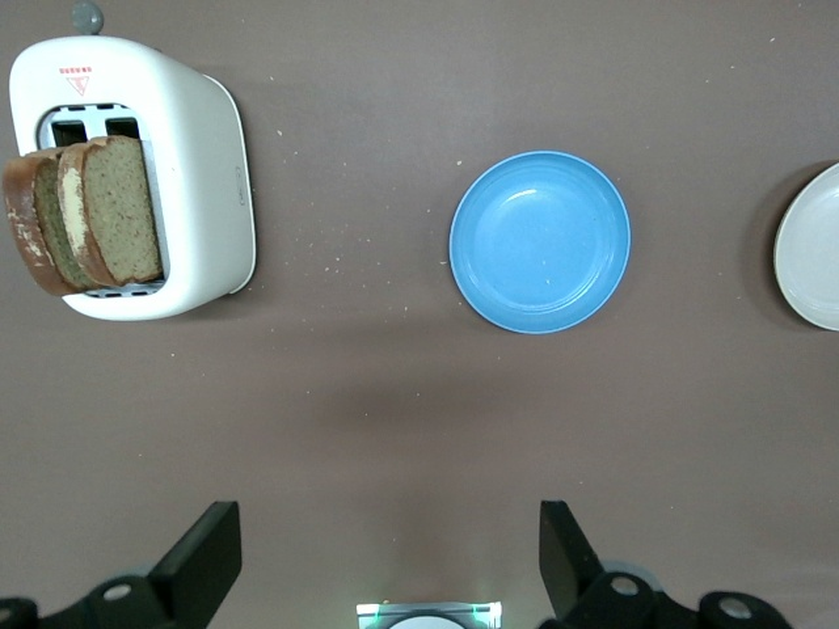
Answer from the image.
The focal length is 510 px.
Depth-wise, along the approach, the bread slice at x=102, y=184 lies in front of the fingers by 20.1 cm.
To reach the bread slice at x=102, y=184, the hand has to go left.
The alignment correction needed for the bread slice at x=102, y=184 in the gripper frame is 21.5 cm left and 14.1 cm up.
